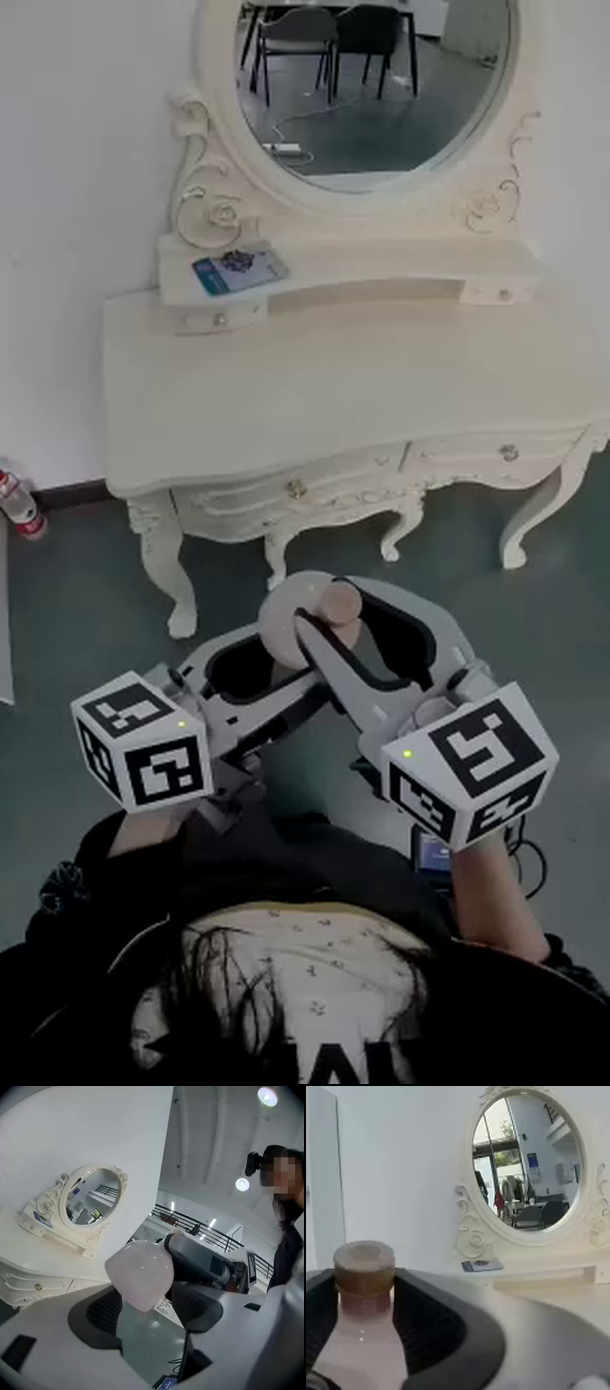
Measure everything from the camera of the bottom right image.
**Question:** i need the depth for the spot at 402,1106
In millimetres, please. Digits only.
**Answer:** 777

**Question:** i need the depth for the spot at 430,1184
In millimetres, please. Digits only.
**Answer:** 851

**Question:** What depth would a depth sensor at the camera report for the spot at 476,1137? In millimetres, please. Digits only.
**Answer:** 772

**Question:** how far away is the spot at 513,1308 from the camera in this shot
In millimetres, please. Digits only.
**Answer:** 712

**Question:** Estimate the camera's range to the spot at 476,1097. In millimetres, please. Digits only.
**Answer:** 721

